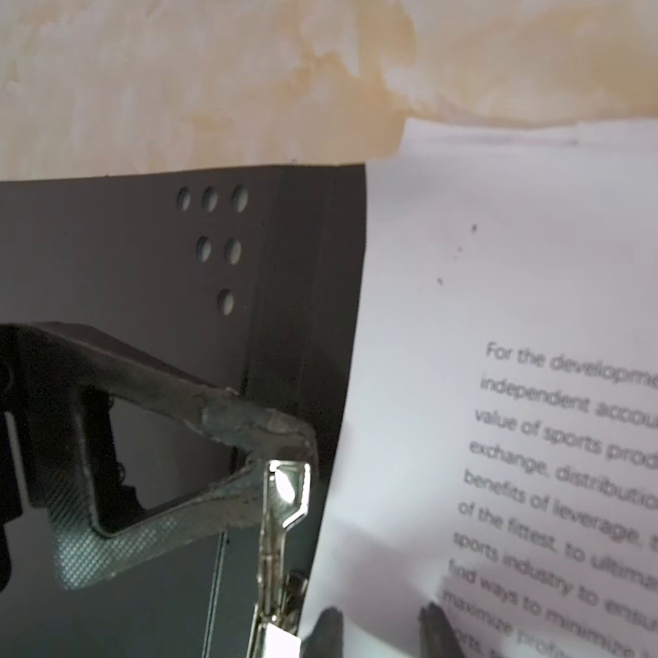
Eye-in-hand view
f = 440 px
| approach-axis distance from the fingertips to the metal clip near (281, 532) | 22 millimeters |
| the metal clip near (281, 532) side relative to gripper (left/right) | Left |
